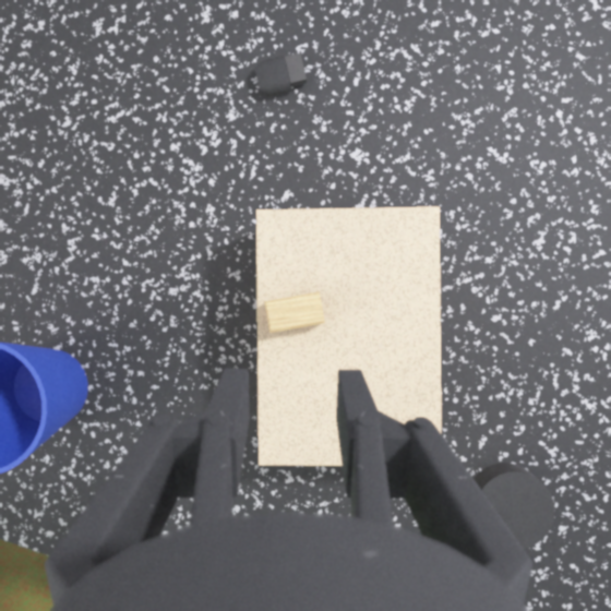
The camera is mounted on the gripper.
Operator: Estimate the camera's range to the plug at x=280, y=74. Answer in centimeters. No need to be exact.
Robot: roughly 40 centimetres
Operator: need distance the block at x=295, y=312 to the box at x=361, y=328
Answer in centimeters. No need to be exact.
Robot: roughly 5 centimetres
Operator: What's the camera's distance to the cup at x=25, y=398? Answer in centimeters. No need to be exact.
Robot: roughly 42 centimetres
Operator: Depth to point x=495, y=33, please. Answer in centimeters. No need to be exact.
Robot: roughly 41 centimetres
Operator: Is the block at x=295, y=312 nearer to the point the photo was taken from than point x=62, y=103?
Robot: yep
